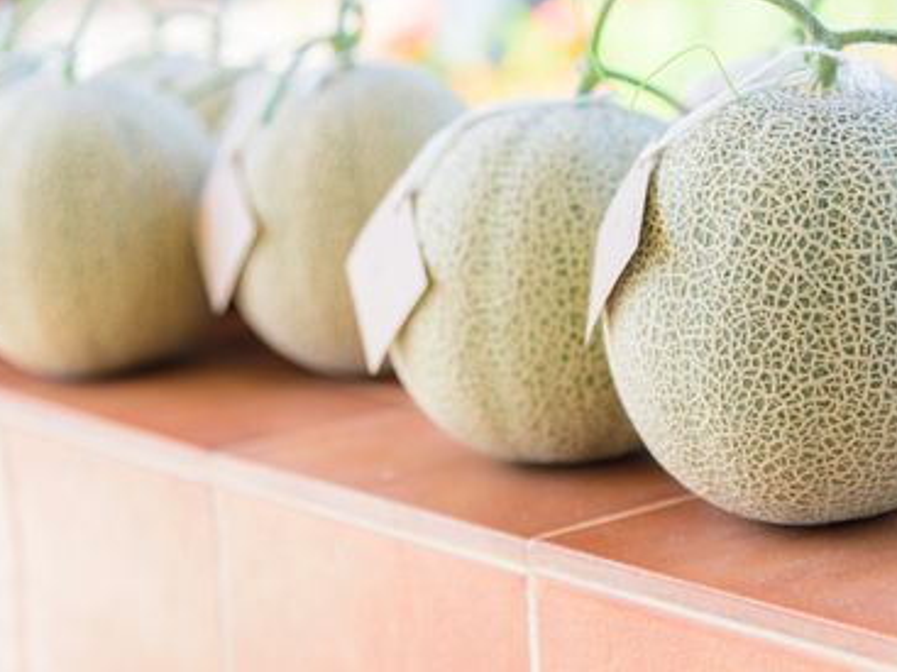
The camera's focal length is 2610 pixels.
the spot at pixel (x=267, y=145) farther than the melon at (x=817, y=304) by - 0.318 m
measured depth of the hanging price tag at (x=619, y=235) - 0.877 m
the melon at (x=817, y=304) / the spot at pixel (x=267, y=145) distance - 0.392 m
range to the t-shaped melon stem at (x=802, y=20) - 0.869 m
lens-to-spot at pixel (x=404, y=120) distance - 1.146 m
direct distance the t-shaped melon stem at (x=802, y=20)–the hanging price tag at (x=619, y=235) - 0.094 m
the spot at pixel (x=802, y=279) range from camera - 0.835 m
